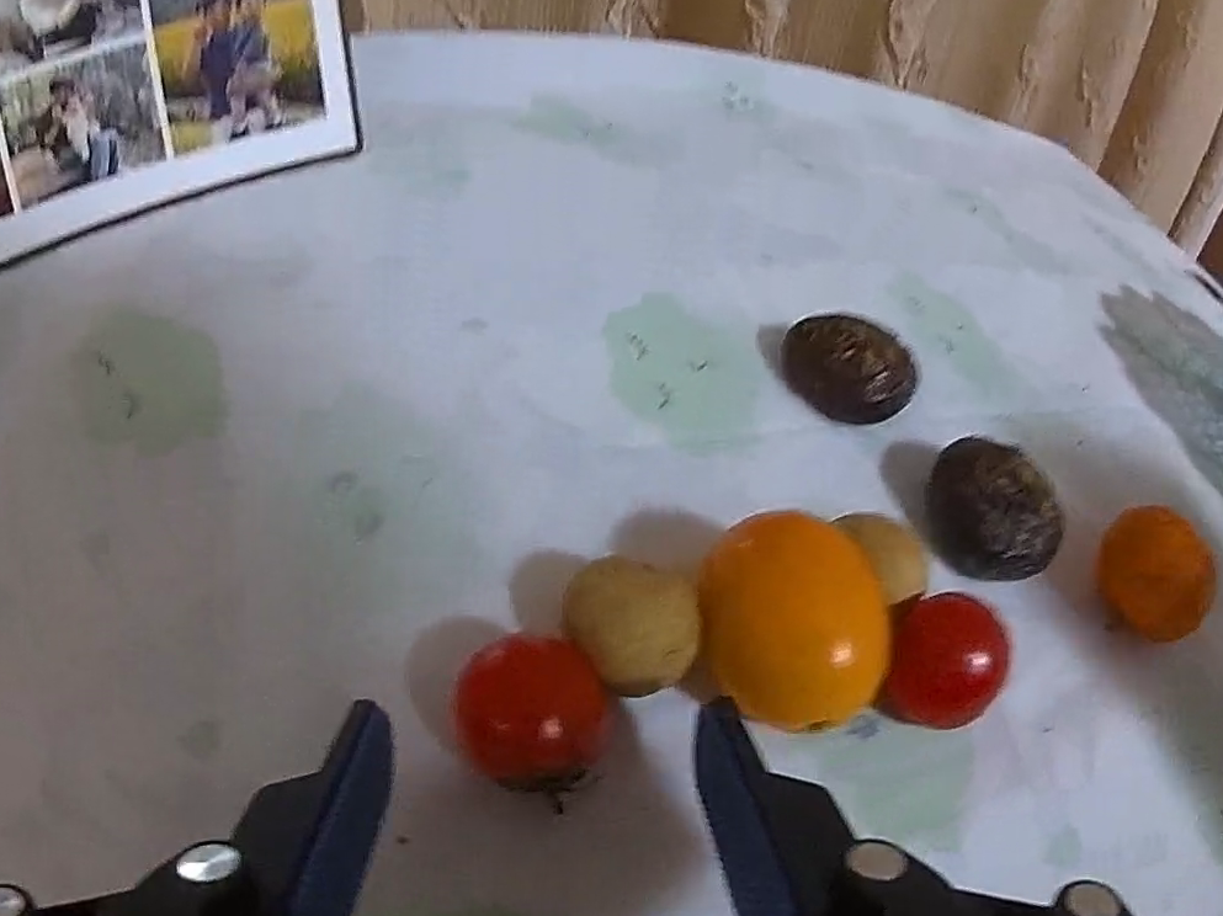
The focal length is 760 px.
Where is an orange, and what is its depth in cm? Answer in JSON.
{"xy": [793, 606], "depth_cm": 12.9}
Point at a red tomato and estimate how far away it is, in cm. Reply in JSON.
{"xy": [951, 645], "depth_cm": 13.7}
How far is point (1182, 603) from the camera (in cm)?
14.8
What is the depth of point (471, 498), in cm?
17.7
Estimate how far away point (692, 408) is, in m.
0.206
